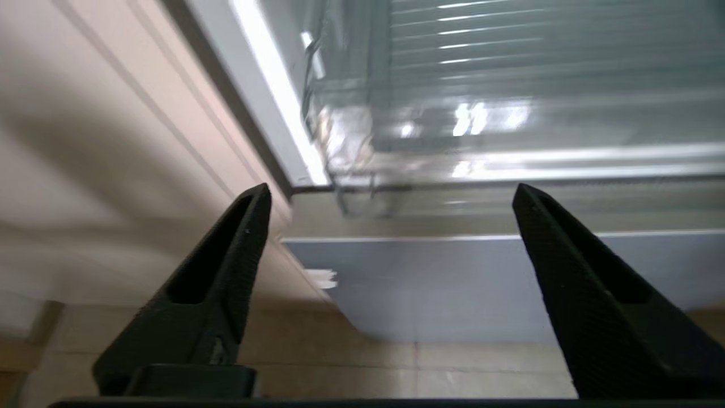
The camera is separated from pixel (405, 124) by 36 centimeters.
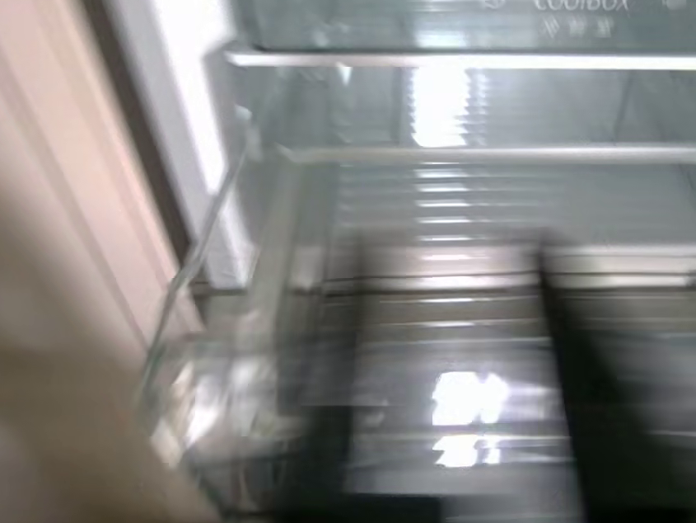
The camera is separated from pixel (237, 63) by 41 centimeters.
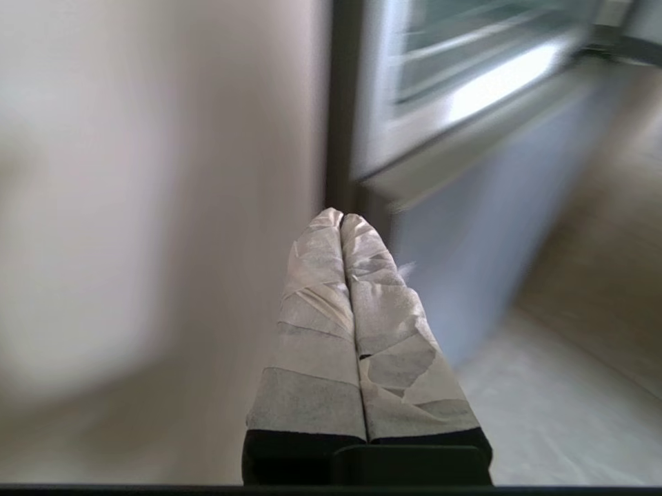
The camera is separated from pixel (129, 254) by 32 centimeters.
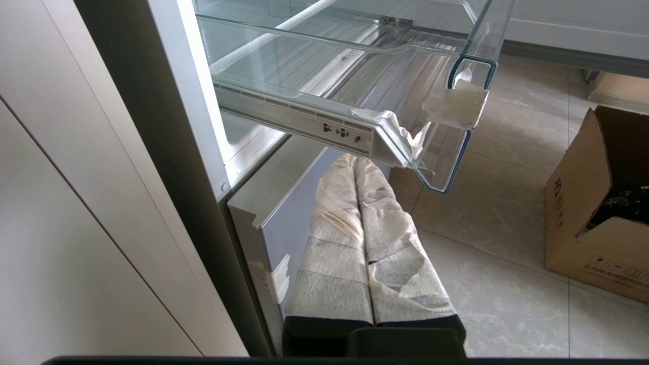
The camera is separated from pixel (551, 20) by 57 centimeters.
